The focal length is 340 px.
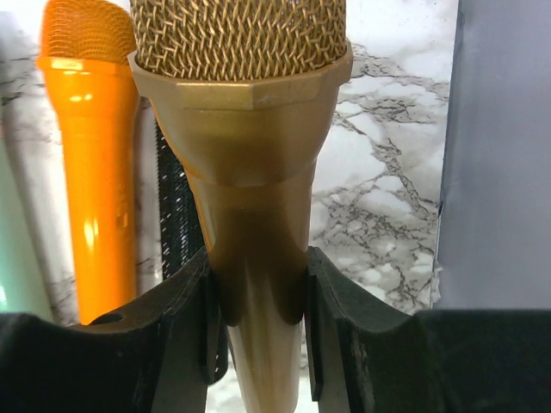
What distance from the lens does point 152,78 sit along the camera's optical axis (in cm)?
7.2

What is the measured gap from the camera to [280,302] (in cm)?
11.6

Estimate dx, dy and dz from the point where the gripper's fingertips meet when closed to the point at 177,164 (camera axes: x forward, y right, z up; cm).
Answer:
(2.5, -4.6, 4.2)

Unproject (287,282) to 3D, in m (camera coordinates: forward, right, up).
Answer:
(0.113, 0.003, -0.025)

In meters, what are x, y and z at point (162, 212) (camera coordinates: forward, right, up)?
(0.181, -0.062, -0.002)

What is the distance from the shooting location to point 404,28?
0.20 metres

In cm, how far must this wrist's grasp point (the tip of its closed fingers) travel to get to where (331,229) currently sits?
8.4

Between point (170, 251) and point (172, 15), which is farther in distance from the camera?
point (170, 251)

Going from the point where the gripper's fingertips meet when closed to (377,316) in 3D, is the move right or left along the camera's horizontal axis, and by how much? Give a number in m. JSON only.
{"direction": "right", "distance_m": 0.027}

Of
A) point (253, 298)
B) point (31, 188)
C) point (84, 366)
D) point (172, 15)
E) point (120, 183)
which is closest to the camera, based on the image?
point (84, 366)

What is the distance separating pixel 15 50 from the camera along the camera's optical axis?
194mm

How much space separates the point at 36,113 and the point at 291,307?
194mm

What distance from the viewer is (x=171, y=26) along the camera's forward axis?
0.228 feet

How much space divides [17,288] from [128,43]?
15.4cm

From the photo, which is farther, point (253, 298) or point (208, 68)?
point (253, 298)

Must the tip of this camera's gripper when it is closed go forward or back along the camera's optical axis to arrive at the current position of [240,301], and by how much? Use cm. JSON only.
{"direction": "back", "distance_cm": 3.5}

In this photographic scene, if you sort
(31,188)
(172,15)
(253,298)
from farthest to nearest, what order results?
(31,188)
(253,298)
(172,15)

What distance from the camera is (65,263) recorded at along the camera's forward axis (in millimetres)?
221

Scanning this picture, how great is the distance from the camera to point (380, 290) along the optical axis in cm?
23.2

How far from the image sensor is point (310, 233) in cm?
22.2

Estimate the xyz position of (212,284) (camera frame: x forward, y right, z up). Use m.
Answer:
(0.111, -0.021, -0.025)

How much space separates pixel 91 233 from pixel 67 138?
5.2cm

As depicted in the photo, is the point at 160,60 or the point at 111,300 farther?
the point at 111,300

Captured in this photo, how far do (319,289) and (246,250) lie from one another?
0.02 metres

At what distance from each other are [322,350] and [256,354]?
5.7 cm

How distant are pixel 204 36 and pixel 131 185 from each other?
14.3 centimetres

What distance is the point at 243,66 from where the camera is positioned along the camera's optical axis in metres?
0.07
